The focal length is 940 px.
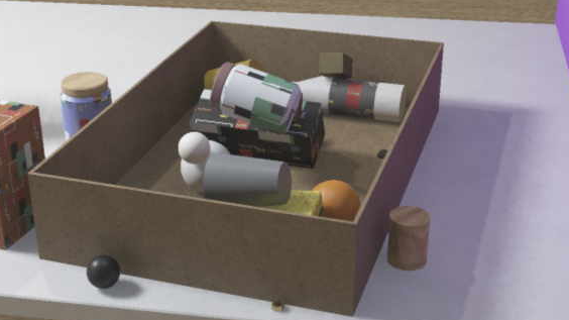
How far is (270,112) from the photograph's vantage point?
125.8cm

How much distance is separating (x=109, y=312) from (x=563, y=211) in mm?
614

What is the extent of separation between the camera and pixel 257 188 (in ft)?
3.626

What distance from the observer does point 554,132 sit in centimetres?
149.5

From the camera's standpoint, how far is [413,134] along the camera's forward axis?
52.07 inches

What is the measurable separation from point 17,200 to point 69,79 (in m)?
0.231

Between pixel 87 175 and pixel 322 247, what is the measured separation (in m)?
0.382

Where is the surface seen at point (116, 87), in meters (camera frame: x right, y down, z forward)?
(-0.299, -0.129, 1.672)

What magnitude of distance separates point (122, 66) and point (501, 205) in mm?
803

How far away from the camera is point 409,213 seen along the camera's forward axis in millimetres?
1142

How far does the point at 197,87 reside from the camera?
5.220 feet

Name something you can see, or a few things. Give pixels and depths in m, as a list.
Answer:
- jar [255, 97]: 1.258 m
- block [335, 65]: 1.505 m
- cylinder [408, 237]: 1.122 m
- bottle [356, 98]: 1.505 m

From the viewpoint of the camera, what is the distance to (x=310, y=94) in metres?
1.529

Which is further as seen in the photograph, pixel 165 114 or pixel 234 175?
pixel 165 114

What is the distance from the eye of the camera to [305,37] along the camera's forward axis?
1.581 metres

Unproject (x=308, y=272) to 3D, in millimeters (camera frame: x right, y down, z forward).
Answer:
(26, 125, 1051)
